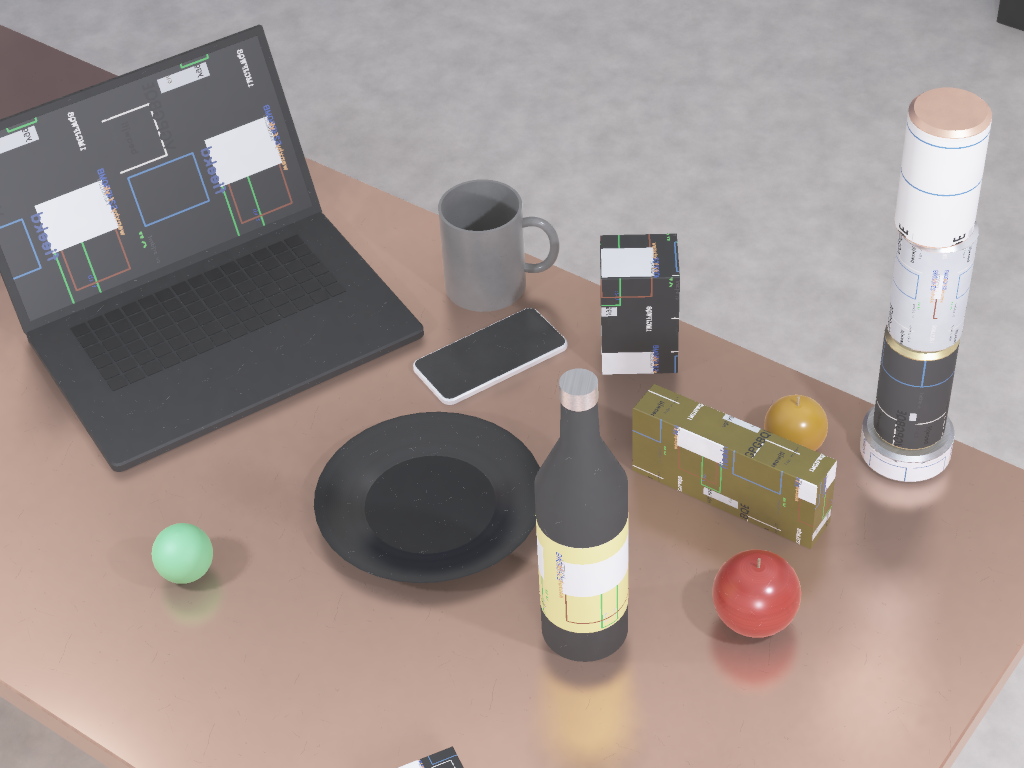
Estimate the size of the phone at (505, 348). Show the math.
Real size ≈ 14.6 cm
Endpoints: (427, 385), (552, 326)
Apparent size = sqrt((552 - 427)^2 + (385 - 326)^2) = 138 px
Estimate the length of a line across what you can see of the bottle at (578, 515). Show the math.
Real size ≈ 7.4 cm
Endpoints: (536, 515), (627, 515)
Apparent size = 627 - 536 = 91 px
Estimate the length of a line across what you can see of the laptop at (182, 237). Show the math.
Real size ≈ 38.0 cm
Endpoints: (111, 79), (259, 410)
Apparent size = sqrt((259 - 111)^2 + (410 - 79)^2) = 363 px
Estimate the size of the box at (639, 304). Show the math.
Real size ≈ 14.1 cm
Endpoints: (639, 234), (639, 373)
Apparent size = 373 - 234 = 139 px
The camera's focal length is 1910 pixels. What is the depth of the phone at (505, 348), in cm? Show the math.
Distance from the camera = focal length * real size / apparent size = 1910 * 14.6 / 138 = 202.1 cm
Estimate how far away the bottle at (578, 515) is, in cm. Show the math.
Distance from the camera = focal length * real size / apparent size = 1910 * 7.4 / 91 = 155.3 cm
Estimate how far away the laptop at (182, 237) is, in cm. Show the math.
Distance from the camera = focal length * real size / apparent size = 1910 * 38.0 / 363 = 199.9 cm
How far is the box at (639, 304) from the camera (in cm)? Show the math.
Distance from the camera = focal length * real size / apparent size = 1910 * 14.1 / 139 = 193.7 cm
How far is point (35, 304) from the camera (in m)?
1.965
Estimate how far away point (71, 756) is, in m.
2.589
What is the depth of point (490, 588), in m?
1.714
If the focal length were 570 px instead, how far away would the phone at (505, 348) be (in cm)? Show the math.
Distance from the camera = focal length * real size / apparent size = 570 * 14.6 / 138 = 60.3 cm
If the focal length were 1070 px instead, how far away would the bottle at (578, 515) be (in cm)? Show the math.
Distance from the camera = focal length * real size / apparent size = 1070 * 7.4 / 91 = 87.0 cm
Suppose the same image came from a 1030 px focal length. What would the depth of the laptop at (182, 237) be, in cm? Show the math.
Distance from the camera = focal length * real size / apparent size = 1030 * 38.0 / 363 = 107.8 cm
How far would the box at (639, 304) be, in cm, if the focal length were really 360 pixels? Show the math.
Distance from the camera = focal length * real size / apparent size = 360 * 14.1 / 139 = 36.5 cm
